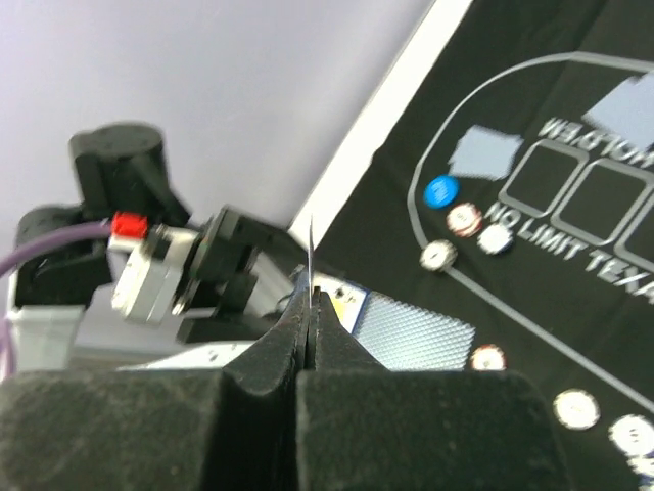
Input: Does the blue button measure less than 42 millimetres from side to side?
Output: No.
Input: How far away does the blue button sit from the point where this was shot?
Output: 618 millimetres.
